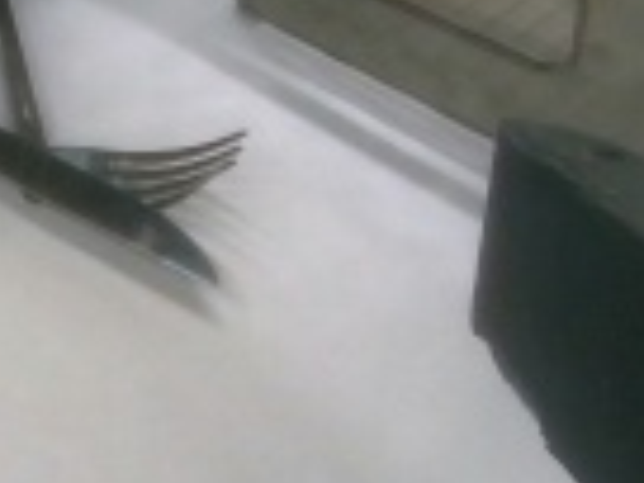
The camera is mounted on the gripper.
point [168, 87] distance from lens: 30.5 cm.
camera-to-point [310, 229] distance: 26.8 cm.
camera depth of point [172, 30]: 32.4 cm.
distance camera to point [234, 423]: 22.9 cm.
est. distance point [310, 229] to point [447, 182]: 3.9 cm.
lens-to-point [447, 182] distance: 28.0 cm.
